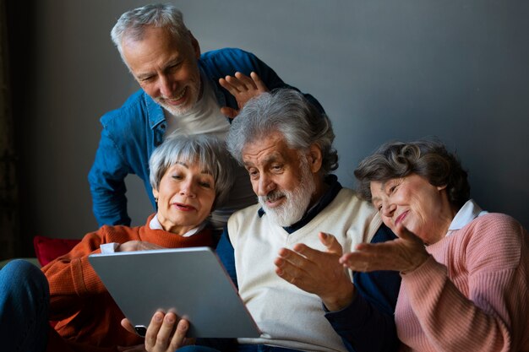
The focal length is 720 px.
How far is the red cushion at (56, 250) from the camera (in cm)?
265.0
